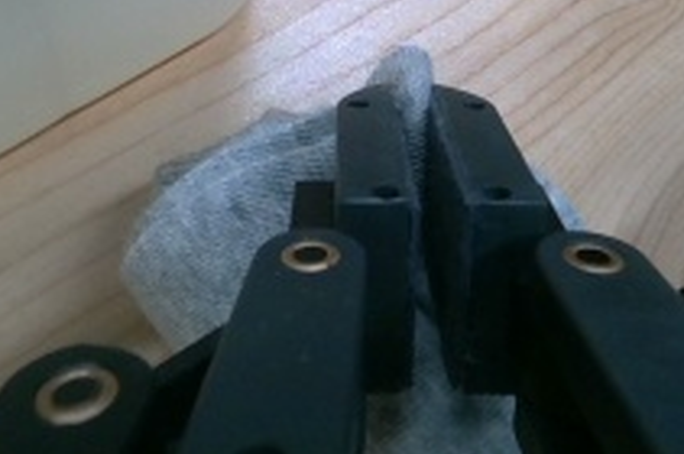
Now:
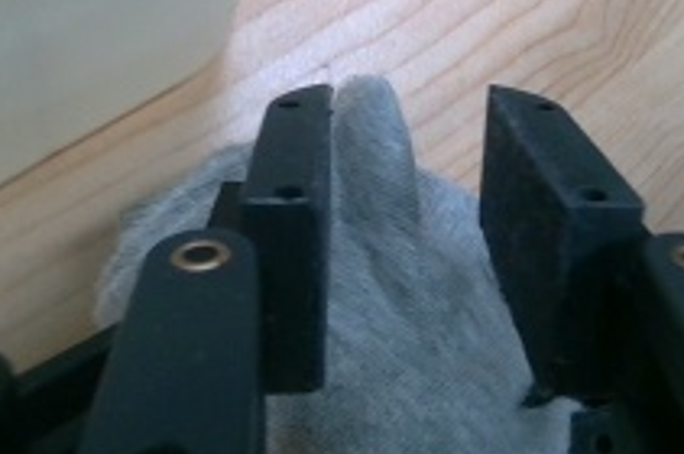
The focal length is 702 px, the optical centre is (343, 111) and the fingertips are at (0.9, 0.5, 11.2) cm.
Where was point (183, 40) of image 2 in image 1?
out of view
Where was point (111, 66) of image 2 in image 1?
[127, 19]
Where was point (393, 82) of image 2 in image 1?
[431, 40]
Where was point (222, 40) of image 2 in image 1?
out of view
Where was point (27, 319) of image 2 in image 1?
[44, 288]
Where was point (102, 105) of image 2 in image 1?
[119, 64]
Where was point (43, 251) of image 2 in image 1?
[60, 216]
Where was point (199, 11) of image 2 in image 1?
out of view
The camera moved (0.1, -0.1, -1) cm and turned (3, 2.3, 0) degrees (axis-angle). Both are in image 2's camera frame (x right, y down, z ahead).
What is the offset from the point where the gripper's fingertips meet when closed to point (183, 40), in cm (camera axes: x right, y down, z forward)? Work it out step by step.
Match in image 1: out of view, so can't triangulate
Depth ≈ 13.2 cm
Right of the camera = (x - centre x) × depth / focal length = (183 - 343) × 13.2 / 702 = -3.0 cm
Down from the camera = (y - centre y) × depth / focal length = (40 - 111) × 13.2 / 702 = -1.3 cm
Offset = (right, down, depth) - fingertips = (-3.0, -1.3, 13.2) - (0.9, 0.5, 11.2) = (-3.9, -1.8, 2.0) cm
Would the fingertips close on that exact spot? no
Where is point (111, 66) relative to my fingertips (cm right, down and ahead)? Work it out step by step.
Match in image 1: (127, 19)
Lens distortion: small
With the camera's turn undone = (127, 19) rotated by (-3, -2.3, 0) degrees = (97, 55)
Disparity in x = 97 - 111 = -14 px
Pixels from centre = 97 - 343 = -246 px
Depth = (focal length × move right - pixels from centre × move ahead) / disparity = (702 × 0.1 - (-246) × (-1)) / (-14) = (70.2 - 246) / (-14) = -175.8 / (-14) = 12.6 cm
Right of the camera = (x - centre x) × depth / focal length = (111 - 343) × 12.6 / 702 = -4.2 cm
Down from the camera = (y - centre y) × depth / focal length = (66 - 111) × 12.6 / 702 = -0.8 cm
Offset = (right, down, depth) - fingertips = (-4.2, -0.8, 12.6) - (0.9, 0.5, 11.2) = (-5.1, -1.3, 1.4) cm
Would the fingertips close on that exact spot? no
